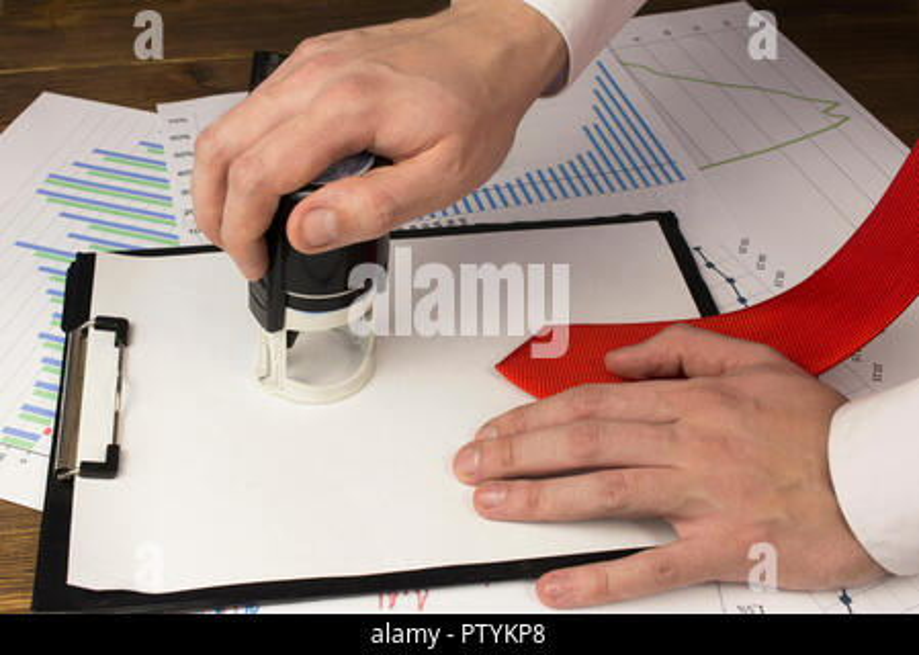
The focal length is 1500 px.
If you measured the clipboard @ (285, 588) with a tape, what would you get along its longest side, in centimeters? 30.4 cm
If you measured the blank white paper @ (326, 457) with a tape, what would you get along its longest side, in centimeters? 29.8 cm
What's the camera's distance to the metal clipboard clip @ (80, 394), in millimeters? 704 mm
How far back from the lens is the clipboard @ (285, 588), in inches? 25.2 in
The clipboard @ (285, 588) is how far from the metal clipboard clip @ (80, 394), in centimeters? 14.6 cm
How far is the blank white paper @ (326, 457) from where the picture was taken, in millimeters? 688 mm
